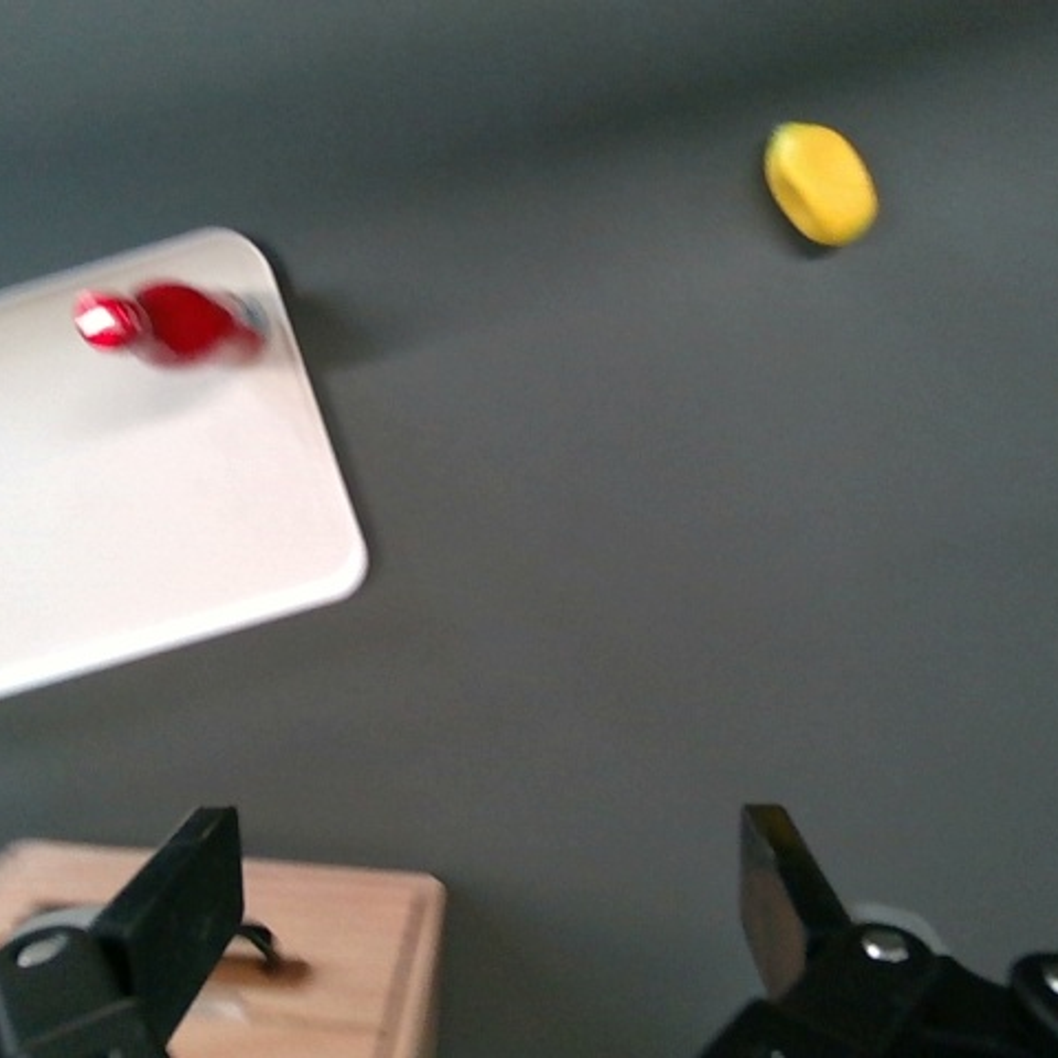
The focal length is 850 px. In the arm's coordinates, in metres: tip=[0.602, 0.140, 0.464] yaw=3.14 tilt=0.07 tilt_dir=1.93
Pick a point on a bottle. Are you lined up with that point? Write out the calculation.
Bottle: at (175, 322)
Where the gripper would land: (507, 486)
Gap right in the picture: about -0.172 m
Gap up in the picture: about 0.109 m
Picture right, in the arm's axes = (cos(yaw), sin(yaw)) = (cos(3.14), sin(3.14)) = (-1.000, 0.002)
Picture up, in the arm's axes = (-sin(yaw), cos(yaw)) = (-0.002, -1.000)
Move = gap right * picture right + gap up * picture up = -0.172 * (-1.000, 0.002) + 0.109 * (-0.002, -1.000) = (0.172, -0.109) m
Goal = tip + move = (0.602, 0.140) + (0.172, -0.109) = (0.774, 0.031) m
Distance to move = sqrt(0.172^2 + (-0.109)^2) = 0.204 m
Lined up (within 0.02 m)? 0.204 >= 0.02, so no
